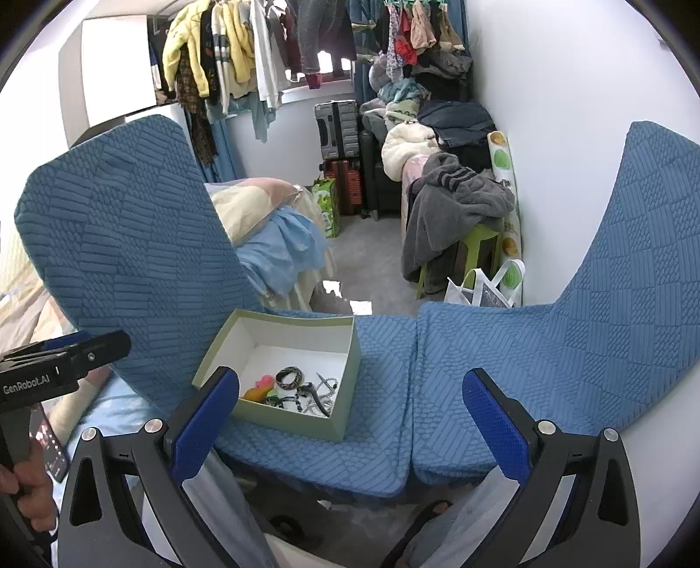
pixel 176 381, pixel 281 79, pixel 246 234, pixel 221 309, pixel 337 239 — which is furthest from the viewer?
pixel 337 239

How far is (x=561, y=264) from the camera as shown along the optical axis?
0.62m

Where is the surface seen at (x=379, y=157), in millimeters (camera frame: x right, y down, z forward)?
(202, -826, 1509)

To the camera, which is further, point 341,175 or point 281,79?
point 341,175

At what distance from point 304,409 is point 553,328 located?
55.6cm

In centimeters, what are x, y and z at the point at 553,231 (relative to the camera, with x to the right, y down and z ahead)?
(65.3, -18.7, 64.9)

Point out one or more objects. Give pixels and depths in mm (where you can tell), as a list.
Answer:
- bed [271,227]: 713 mm
- clothes-heaped green stool [476,244]: 818 mm
- white bag [486,284]

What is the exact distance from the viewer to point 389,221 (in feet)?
5.86

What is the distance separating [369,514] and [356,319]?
57.1 centimetres

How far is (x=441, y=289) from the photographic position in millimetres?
1151

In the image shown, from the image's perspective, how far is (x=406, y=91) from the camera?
1.22 m

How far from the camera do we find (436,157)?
2.915 ft

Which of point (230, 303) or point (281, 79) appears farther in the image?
point (281, 79)

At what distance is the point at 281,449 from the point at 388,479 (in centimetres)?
17.6

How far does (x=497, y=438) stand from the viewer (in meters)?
0.07

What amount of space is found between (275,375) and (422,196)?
0.79 metres

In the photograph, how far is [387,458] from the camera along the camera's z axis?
0.35 metres

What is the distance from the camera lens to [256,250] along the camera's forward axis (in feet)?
2.09
